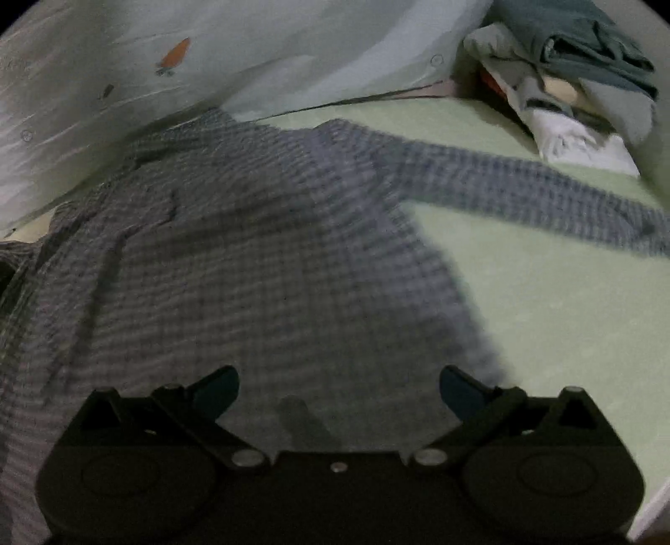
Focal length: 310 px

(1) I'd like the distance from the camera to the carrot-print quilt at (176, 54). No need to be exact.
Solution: 31 cm
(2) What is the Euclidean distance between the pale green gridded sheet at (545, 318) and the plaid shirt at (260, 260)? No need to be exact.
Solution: 23 cm
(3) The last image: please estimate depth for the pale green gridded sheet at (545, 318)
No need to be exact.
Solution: 19 cm
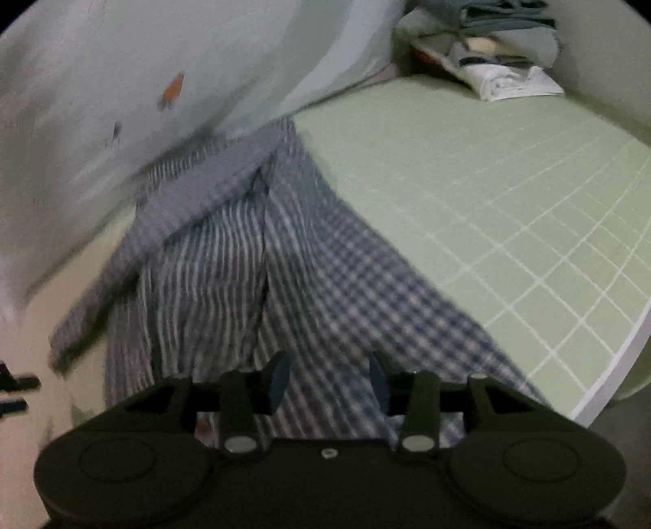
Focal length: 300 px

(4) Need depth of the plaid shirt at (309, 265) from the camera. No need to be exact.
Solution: 24 cm
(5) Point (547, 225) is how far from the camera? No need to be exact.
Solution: 21 cm
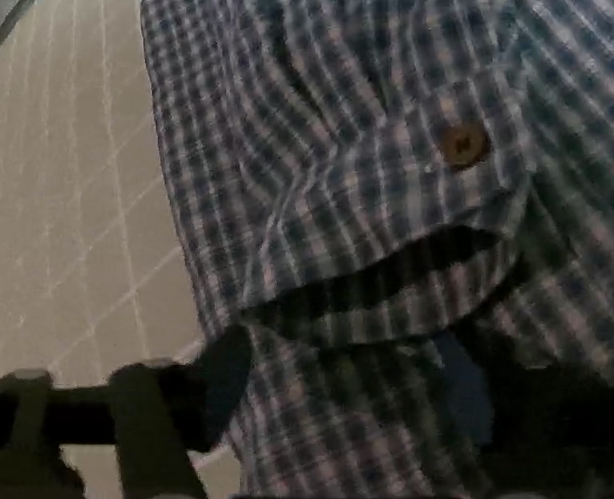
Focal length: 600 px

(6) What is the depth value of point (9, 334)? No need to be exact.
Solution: 41 cm
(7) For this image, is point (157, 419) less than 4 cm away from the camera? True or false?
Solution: false
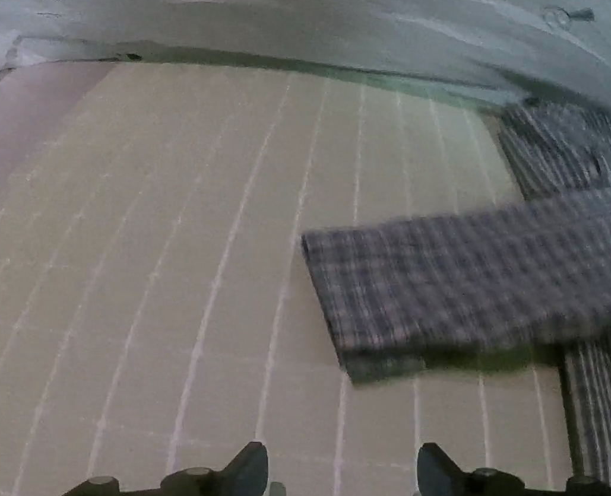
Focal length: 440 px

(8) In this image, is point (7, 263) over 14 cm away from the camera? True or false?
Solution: true
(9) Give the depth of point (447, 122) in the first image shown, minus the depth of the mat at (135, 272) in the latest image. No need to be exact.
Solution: 19 cm
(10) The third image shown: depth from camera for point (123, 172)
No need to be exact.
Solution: 36 cm
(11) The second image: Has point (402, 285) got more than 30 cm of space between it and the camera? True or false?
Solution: false
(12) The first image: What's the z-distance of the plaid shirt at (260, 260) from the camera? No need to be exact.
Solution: 25 cm
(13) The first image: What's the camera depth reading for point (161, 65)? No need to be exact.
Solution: 31 cm
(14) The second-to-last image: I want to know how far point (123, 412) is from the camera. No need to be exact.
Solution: 8 cm
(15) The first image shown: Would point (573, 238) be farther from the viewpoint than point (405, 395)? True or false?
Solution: true
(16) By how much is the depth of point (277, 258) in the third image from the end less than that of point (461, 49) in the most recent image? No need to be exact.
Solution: 15 cm
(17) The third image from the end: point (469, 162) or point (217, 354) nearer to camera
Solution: point (217, 354)
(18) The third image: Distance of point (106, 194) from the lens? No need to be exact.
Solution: 37 cm
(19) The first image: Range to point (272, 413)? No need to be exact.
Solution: 17 cm
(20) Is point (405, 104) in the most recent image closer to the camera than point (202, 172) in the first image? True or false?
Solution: false
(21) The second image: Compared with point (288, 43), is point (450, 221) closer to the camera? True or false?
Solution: true
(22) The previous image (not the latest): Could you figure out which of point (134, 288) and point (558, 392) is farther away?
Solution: point (134, 288)
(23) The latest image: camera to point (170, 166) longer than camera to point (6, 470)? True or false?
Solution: true
